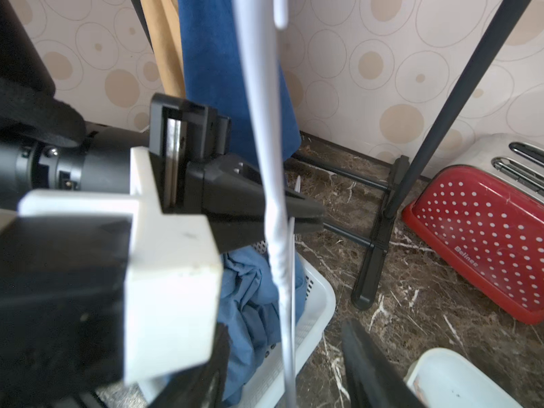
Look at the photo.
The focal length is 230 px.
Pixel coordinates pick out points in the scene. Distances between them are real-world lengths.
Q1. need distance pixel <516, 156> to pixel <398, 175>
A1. It's about 21.5 cm.

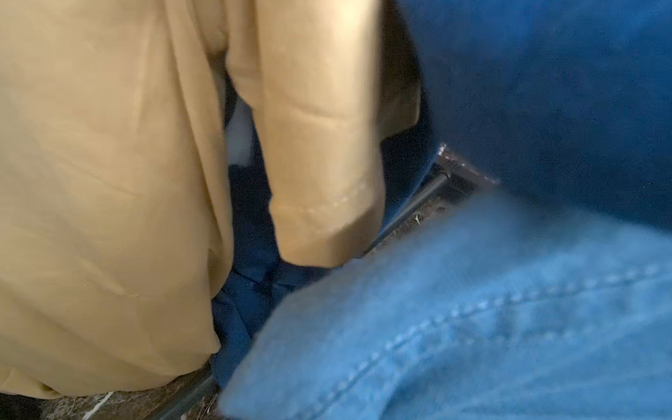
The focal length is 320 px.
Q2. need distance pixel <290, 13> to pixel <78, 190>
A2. It's about 10.7 cm.

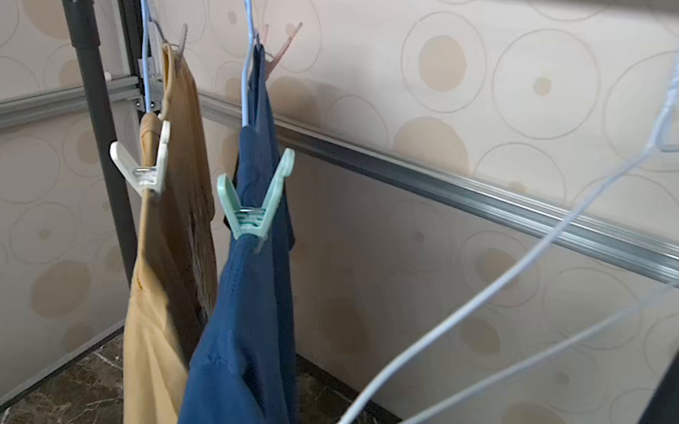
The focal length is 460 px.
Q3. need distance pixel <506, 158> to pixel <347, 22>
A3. It's about 24.6 cm.

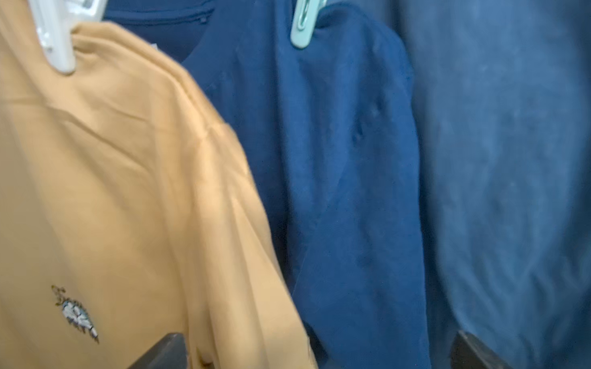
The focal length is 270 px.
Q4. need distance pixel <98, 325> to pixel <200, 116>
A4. It's about 17.4 cm.

